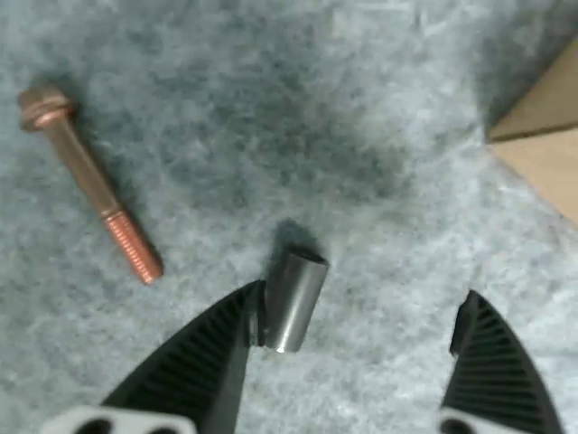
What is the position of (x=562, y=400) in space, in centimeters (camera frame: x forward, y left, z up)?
(15.4, -10.0, -6.9)

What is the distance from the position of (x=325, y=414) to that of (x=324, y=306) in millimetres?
42

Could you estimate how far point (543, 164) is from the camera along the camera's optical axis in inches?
4.84

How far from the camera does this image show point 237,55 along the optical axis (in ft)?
0.454

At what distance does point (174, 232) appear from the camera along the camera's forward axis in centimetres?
14.5

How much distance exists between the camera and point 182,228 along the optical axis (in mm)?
145

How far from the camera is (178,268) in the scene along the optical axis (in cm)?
14.6

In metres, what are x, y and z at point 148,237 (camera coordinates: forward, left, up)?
(0.145, 0.054, -0.007)

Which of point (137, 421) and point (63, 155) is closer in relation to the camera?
point (137, 421)

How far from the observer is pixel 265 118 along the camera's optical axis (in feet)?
0.462

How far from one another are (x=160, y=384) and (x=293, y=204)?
0.253ft

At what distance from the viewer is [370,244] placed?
0.481ft

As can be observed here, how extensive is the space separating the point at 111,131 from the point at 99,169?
0.014 metres

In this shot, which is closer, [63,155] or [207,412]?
[207,412]

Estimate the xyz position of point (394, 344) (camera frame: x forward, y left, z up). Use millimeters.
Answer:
(151, -35, -47)

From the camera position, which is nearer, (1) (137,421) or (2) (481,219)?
(1) (137,421)

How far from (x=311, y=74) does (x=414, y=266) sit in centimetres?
7.7

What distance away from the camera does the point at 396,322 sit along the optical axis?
150 mm

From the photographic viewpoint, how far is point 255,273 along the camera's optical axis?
14.7 centimetres

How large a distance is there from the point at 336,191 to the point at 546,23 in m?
0.093

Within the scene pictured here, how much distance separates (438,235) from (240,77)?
89 millimetres
